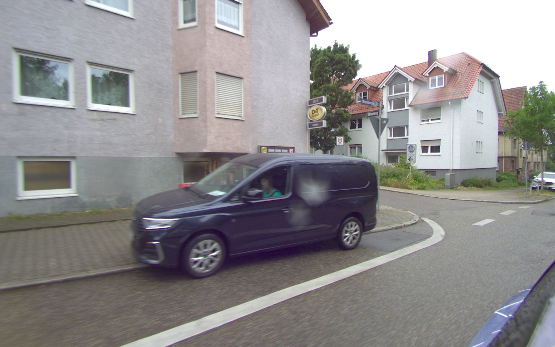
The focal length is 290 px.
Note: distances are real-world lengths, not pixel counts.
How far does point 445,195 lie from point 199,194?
15.2 metres

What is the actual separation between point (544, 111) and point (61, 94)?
27.9m

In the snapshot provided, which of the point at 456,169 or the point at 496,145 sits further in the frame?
the point at 496,145

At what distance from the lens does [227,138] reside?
9.55m

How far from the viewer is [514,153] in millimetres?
34411

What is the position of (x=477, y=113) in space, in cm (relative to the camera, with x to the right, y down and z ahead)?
(1808, -486, 2543)

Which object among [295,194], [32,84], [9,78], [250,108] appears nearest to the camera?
[295,194]

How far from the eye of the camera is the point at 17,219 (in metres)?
6.73

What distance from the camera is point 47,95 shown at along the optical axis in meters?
7.75

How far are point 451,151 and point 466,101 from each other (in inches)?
158

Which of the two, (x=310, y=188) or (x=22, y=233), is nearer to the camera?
(x=310, y=188)

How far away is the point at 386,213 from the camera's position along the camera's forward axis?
956cm

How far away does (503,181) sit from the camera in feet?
92.7

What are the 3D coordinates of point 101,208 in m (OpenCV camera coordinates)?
(-4.86, 1.03, 8.07)

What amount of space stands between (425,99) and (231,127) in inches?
847

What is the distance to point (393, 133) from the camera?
92.5 feet

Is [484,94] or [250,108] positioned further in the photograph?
[484,94]

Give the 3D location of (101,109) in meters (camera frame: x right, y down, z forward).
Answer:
(-4.89, -1.65, 8.14)

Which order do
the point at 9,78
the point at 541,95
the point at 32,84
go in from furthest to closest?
the point at 541,95
the point at 32,84
the point at 9,78

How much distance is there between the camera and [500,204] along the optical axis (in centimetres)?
1232

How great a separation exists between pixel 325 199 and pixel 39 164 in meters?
7.38

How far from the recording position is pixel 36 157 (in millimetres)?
7335

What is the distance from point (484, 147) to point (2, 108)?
3322cm
